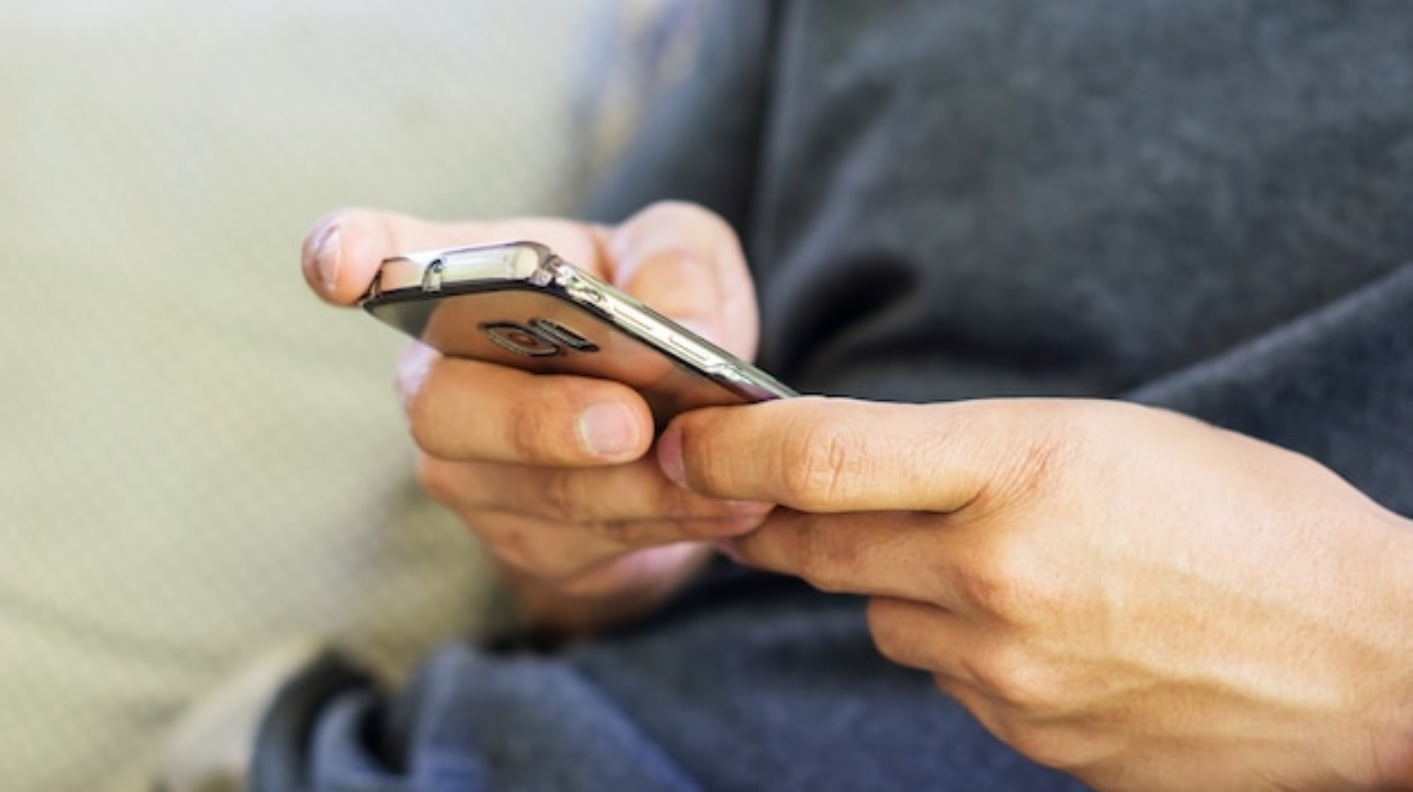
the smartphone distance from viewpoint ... 44 centimetres
